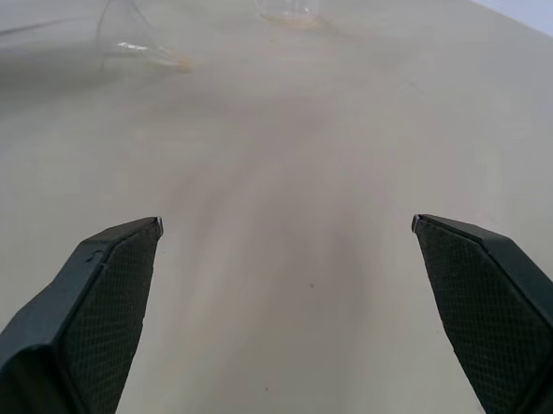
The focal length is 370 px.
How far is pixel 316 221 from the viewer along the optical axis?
214mm

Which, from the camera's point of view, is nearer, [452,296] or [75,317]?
[75,317]

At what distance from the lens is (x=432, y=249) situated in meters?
0.094

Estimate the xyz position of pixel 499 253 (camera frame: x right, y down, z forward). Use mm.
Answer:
(42, 9, 70)

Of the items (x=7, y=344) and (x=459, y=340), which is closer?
(x=7, y=344)

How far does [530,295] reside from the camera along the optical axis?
0.201 feet

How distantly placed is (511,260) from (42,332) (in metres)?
0.081

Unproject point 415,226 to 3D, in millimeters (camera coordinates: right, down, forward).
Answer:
(39, 5, 103)

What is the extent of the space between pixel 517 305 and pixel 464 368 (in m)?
0.023

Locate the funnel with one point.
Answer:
(133, 35)

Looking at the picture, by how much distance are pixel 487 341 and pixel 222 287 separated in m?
0.124

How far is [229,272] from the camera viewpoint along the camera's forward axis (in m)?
0.182

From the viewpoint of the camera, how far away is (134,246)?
0.083m

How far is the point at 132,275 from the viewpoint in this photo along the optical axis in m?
0.081

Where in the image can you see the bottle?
[286,3]

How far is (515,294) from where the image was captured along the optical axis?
2.49 inches

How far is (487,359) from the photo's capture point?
7.0 cm
